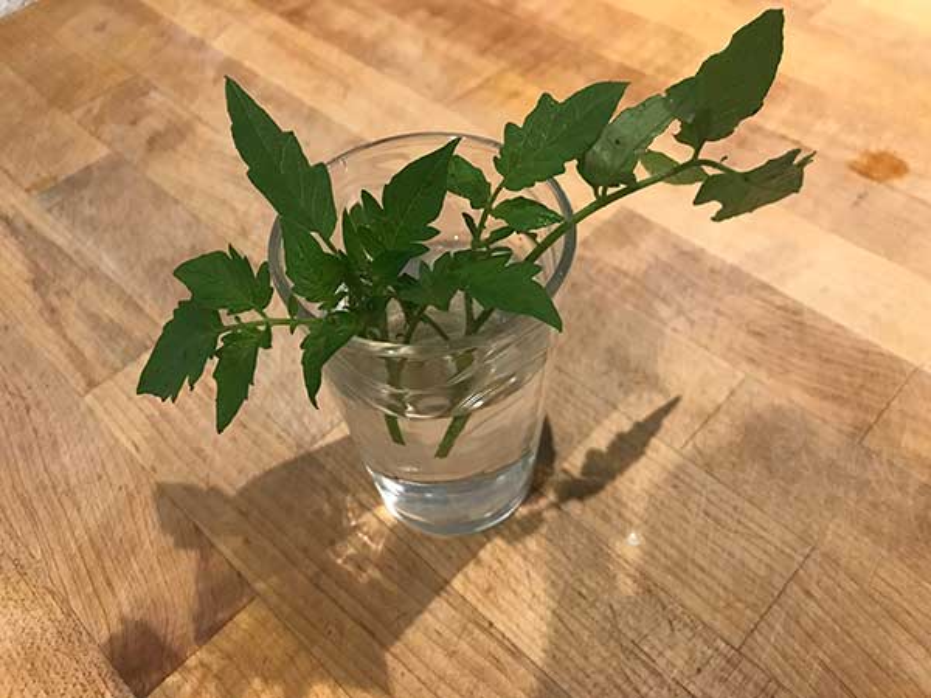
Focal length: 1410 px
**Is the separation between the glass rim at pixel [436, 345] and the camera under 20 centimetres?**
nope

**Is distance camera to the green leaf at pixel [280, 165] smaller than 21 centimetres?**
nope

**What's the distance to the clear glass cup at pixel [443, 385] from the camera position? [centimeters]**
roughly 41.2 centimetres

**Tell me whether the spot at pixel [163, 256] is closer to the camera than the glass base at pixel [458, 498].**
nope

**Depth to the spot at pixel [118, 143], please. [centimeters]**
roughly 61.9 centimetres

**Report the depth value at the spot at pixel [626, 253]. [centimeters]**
roughly 55.1 centimetres

